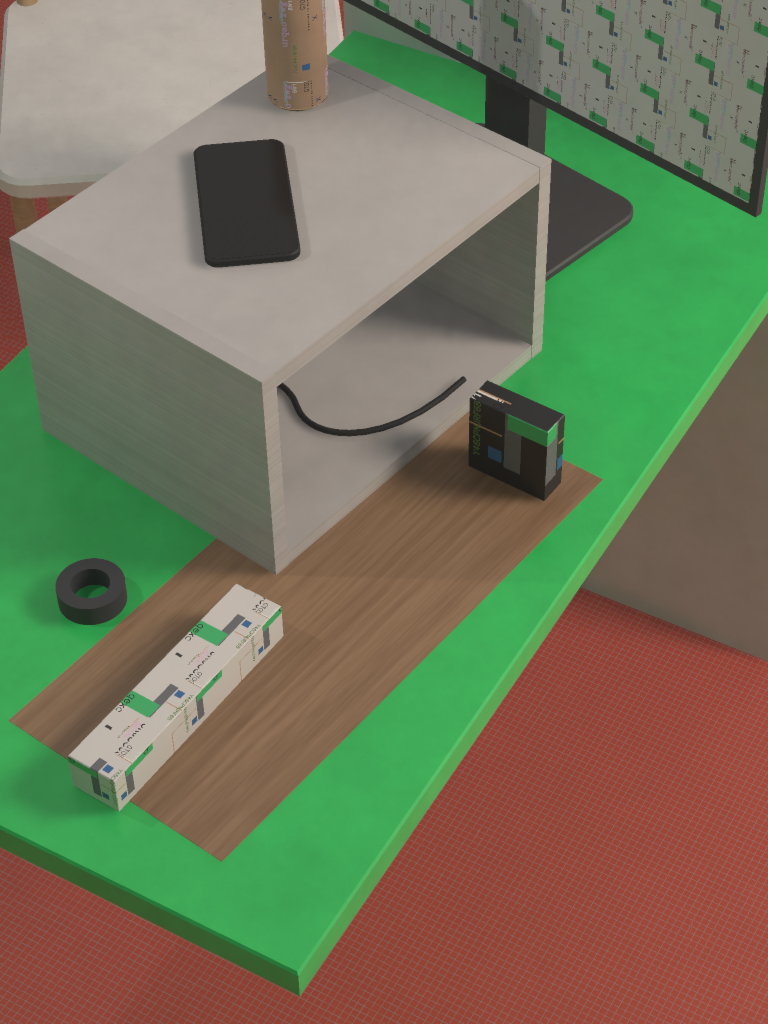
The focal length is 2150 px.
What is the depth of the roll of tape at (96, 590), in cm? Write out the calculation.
Actual size ≈ 5.4 cm
Edge pixels: (57, 597), (125, 586)
Apparent size = sqrt((125 - 57)^2 + (597 - 586)^2) = 69 px
Distance from the camera = focal length * actual size / apparent size = 2150 * 5.4 / 69 = 168.3 cm
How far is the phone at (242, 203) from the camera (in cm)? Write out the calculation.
Actual size ≈ 7.6 cm
Edge pixels: (199, 208), (292, 198)
Apparent size = sqrt((292 - 199)^2 + (208 - 198)^2) = 94 px
Distance from the camera = focal length * actual size / apparent size = 2150 * 7.6 / 94 = 173.8 cm
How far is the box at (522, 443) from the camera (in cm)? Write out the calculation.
Actual size ≈ 8.4 cm
Edge pixels: (469, 420), (561, 461)
Apparent size = sqrt((561 - 469)^2 + (461 - 420)^2) = 101 px
Distance from the camera = focal length * actual size / apparent size = 2150 * 8.4 / 101 = 178.8 cm
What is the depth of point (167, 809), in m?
1.58
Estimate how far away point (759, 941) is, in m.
2.34
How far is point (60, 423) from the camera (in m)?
1.85
